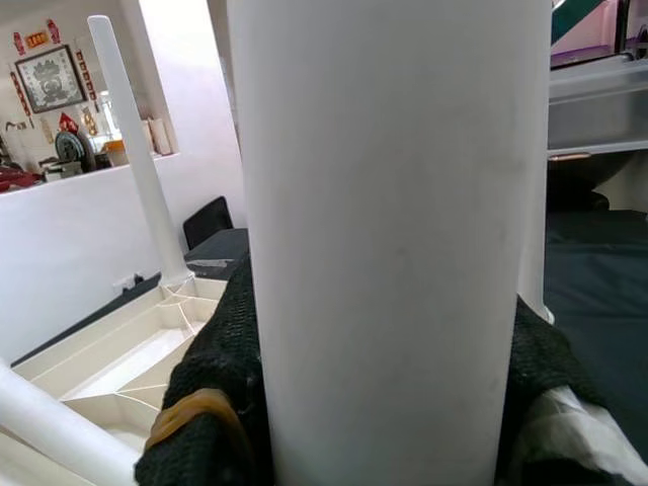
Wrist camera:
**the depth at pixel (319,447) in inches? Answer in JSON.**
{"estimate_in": 2.2}

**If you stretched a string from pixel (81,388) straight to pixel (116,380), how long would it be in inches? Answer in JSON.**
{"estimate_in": 1.4}

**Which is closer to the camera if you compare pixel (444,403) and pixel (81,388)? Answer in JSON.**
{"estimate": "pixel (444,403)"}

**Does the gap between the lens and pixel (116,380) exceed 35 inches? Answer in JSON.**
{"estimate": false}

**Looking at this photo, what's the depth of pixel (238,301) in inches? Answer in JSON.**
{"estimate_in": 2.7}

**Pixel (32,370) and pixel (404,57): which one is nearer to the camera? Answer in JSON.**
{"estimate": "pixel (404,57)"}

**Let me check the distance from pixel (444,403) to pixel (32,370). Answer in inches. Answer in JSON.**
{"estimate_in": 20.0}

